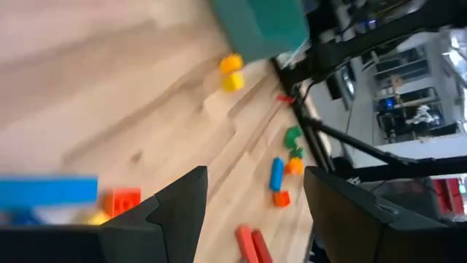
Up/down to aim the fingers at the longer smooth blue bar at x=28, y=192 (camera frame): down
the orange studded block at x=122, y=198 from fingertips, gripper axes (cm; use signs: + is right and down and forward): [-13.1, 9.4, 11.5]
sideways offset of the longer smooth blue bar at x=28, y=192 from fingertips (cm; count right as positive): -18.6
